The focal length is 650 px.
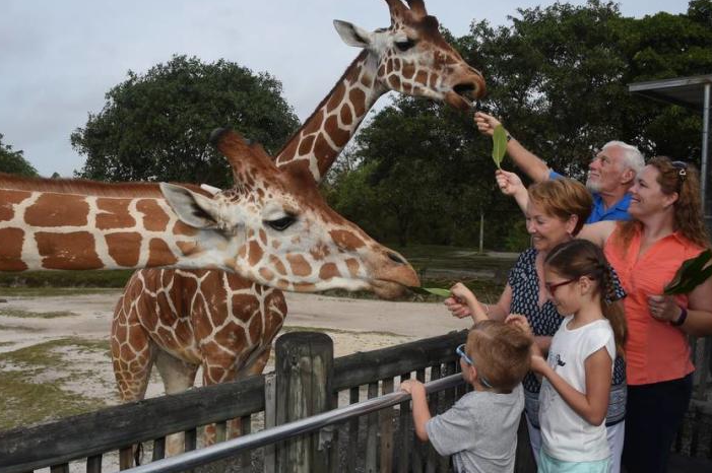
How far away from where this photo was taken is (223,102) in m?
22.1

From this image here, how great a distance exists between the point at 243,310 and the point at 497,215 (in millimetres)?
15086

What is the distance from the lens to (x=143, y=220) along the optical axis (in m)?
2.64

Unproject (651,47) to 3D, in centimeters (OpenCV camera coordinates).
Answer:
(804, -515, 1872)

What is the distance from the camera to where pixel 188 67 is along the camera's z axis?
23158mm

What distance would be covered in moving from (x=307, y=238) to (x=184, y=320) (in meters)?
1.82

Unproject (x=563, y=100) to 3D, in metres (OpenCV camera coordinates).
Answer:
(4.98, -3.26, 16.38)

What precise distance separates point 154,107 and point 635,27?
48.5 feet

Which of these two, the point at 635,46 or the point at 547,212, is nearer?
the point at 547,212

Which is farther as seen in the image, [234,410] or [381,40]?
[381,40]

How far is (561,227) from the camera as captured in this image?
2.56 m

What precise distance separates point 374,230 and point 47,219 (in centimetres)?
3367

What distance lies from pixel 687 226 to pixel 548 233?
0.58m

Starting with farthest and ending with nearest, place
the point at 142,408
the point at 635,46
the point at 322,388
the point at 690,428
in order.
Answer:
the point at 635,46 → the point at 690,428 → the point at 322,388 → the point at 142,408

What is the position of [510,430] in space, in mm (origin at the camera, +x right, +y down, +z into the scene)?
(517, 654, 2206)

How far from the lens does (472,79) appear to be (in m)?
5.13

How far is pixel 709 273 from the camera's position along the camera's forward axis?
2496mm

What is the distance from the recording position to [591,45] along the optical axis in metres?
17.4

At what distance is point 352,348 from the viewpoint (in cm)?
951

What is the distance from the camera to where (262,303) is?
401cm

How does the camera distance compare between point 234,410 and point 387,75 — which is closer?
point 234,410

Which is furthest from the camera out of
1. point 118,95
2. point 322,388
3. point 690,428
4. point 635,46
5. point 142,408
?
point 118,95

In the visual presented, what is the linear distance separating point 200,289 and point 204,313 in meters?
0.15
